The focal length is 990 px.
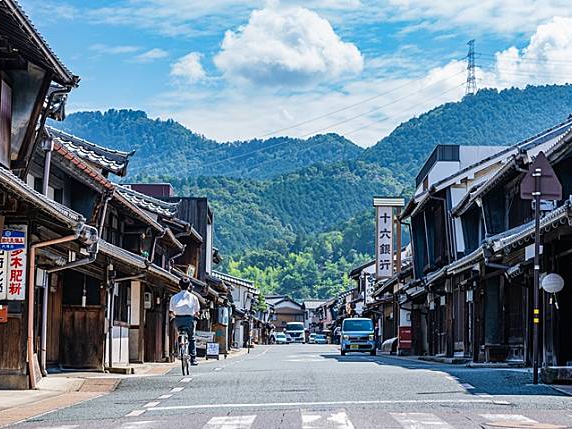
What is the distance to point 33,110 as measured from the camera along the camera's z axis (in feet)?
61.9

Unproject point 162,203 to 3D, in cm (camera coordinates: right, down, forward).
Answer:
(-508, -45, 4066)

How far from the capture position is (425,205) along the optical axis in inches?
1786

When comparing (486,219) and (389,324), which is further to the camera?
(389,324)

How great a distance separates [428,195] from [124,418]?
100.0 feet

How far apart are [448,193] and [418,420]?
29570mm

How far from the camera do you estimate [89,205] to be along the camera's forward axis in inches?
1012

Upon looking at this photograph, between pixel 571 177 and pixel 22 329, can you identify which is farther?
pixel 571 177

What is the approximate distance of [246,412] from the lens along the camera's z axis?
13211 millimetres

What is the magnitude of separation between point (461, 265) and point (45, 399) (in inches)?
718

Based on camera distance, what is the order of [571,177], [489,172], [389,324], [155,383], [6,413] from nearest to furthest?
[6,413]
[155,383]
[571,177]
[489,172]
[389,324]

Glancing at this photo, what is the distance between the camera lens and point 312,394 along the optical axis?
16.1m

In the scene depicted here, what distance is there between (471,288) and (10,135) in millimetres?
19404

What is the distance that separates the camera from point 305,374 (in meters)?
22.2

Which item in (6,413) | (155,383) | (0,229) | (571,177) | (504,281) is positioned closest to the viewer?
(6,413)

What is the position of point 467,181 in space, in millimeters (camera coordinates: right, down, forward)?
(7431, -1351, 40312)

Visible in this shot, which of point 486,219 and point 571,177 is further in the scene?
point 486,219

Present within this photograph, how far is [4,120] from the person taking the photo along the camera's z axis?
18.3 m

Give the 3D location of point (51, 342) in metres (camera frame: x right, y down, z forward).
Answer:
(-5.99, 3.27, 25.28)

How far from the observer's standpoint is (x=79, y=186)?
84.1 ft

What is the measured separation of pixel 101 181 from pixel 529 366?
12.1 m

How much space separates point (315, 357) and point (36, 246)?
24757 millimetres

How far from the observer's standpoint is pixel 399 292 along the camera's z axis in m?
52.5
